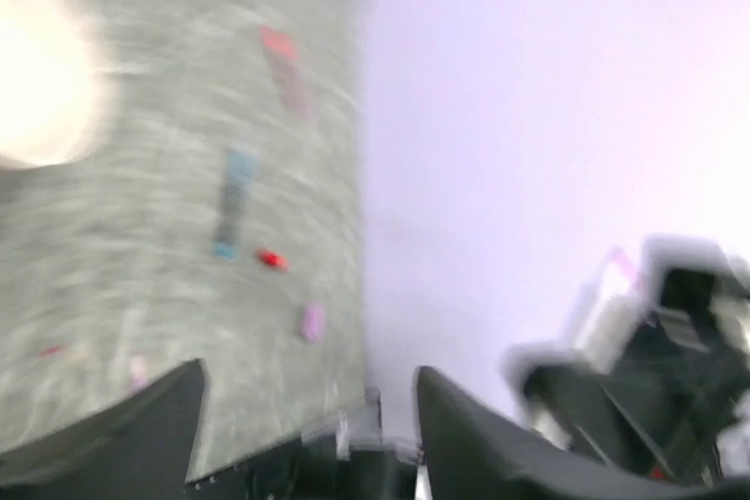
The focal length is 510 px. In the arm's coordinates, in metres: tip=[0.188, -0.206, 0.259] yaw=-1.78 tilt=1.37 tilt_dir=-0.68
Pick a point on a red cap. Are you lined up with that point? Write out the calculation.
Red cap: pixel (269, 261)
Going straight down, the gripper lands: left of the image
Error right in the image ≈ 0.339 m
Error up in the image ≈ 0.148 m
Image right, in the arm's axes = (cos(yaw), sin(yaw)) = (cos(-1.78), sin(-1.78)) = (-0.208, -0.978)
Image up, in the arm's axes = (-sin(yaw), cos(yaw)) = (0.978, -0.208)
Move = error right × image right + error up × image up = 0.339 × (-0.208, -0.978) + 0.148 × (0.978, -0.208) = (0.074, -0.362) m
Goal = tip + move = (0.188, -0.206) + (0.074, -0.362) = (0.262, -0.568) m
Length of the move = √(0.074² + (-0.362)²) = 0.369 m
Lined up (within 0.02 m)? 0.369 ≥ 0.02, so no
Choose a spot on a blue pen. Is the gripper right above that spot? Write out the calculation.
Blue pen: pixel (230, 200)
Going straight down, the gripper lands: left of the image
Error right in the image ≈ 0.270 m
Error up in the image ≈ 0.194 m
Image right, in the arm's axes = (cos(yaw), sin(yaw)) = (cos(-1.78), sin(-1.78)) = (-0.208, -0.978)
Image up, in the arm's axes = (-sin(yaw), cos(yaw)) = (0.978, -0.208)
Move = error right × image right + error up × image up = 0.270 × (-0.208, -0.978) + 0.194 × (0.978, -0.208) = (0.134, -0.304) m
Goal = tip + move = (0.188, -0.206) + (0.134, -0.304) = (0.322, -0.510) m
Length of the move = √(0.134² + (-0.304)²) = 0.332 m
Lined up (within 0.02 m)? 0.332 ≥ 0.02, so no
